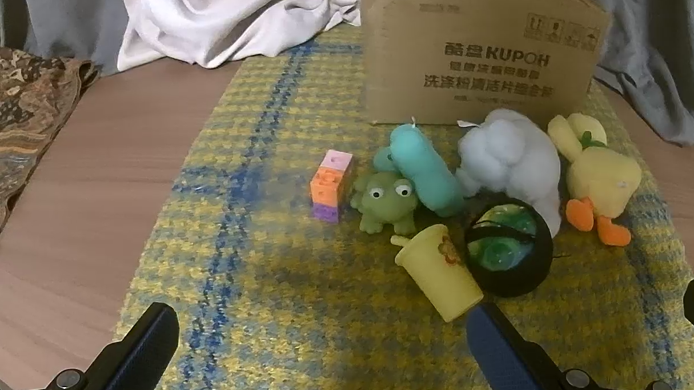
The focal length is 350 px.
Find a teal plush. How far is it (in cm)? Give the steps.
Pixel: (410, 153)
Opposite edges: (390, 143), (463, 197)
Size in the image = √((463 − 390)² + (197 − 143)²) = 91 px
Real size ≈ 6.4 cm
Distance from the camera = focal length × real size / size in the image = 350 × 6.4 / 91 = 24.6 cm
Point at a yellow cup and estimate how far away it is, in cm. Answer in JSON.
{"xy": [429, 256], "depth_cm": 21.0}
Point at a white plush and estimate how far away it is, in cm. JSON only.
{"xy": [505, 153], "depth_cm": 23.5}
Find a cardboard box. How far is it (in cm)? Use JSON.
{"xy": [464, 37], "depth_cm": 25.4}
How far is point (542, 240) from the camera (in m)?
0.184
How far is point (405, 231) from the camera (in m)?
0.259
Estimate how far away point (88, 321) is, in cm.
23.7
